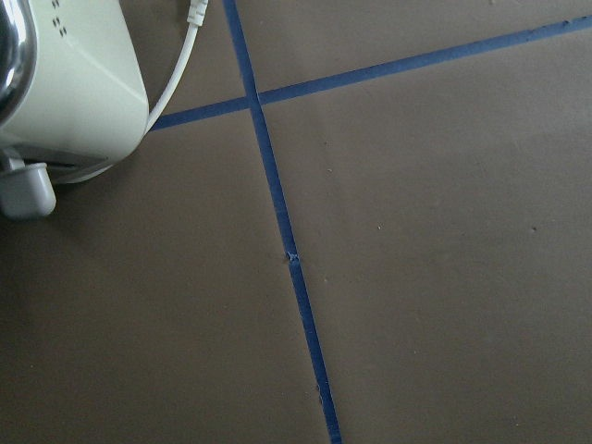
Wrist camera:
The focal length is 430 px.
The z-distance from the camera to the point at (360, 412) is thirty-eight centimetres.
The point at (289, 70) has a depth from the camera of thirty-five centimetres.
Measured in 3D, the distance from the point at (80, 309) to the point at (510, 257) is thirty-seven centimetres.
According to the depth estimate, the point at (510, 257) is thirty-seven centimetres from the camera.
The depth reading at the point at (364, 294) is thirty-seven centimetres.
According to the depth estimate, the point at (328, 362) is thirty-eight centimetres from the camera.
